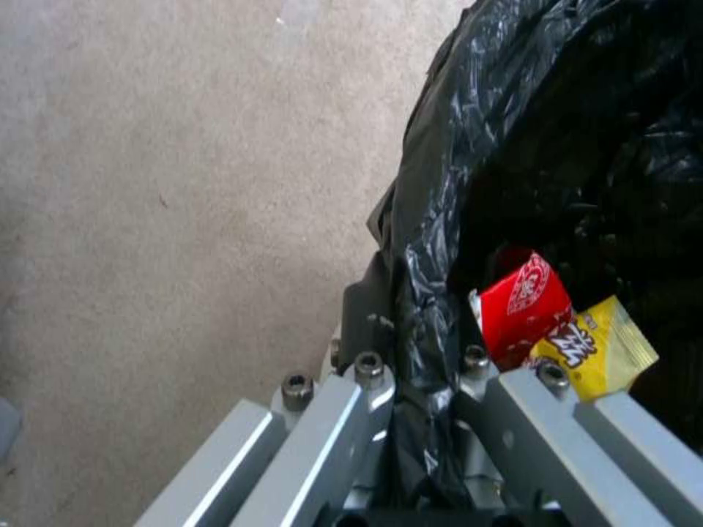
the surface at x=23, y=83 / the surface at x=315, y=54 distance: 13.5 inches.
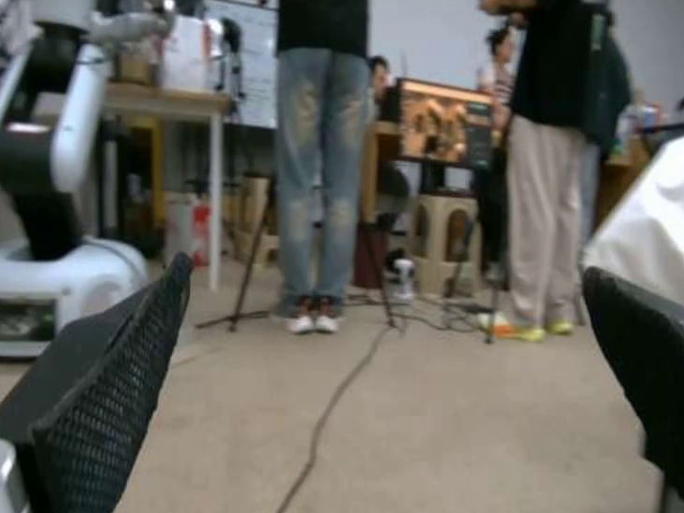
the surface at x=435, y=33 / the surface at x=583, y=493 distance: 182.2 inches.
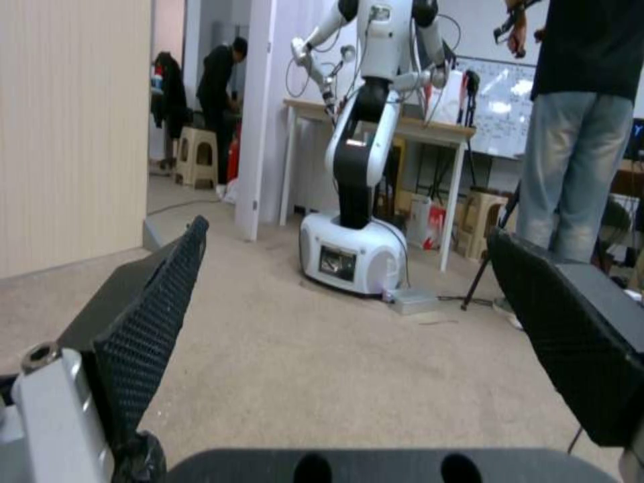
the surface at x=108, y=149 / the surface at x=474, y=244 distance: 89.8 inches.
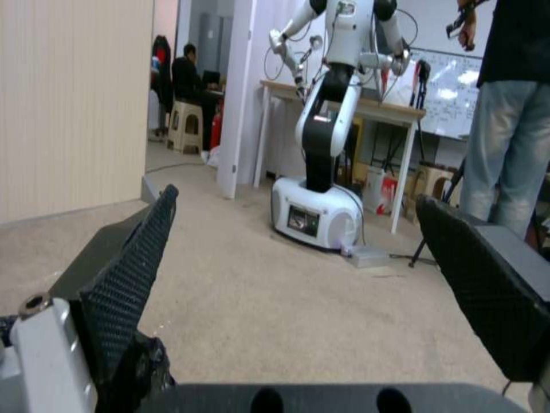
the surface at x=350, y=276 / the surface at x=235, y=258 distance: 20.7 inches.
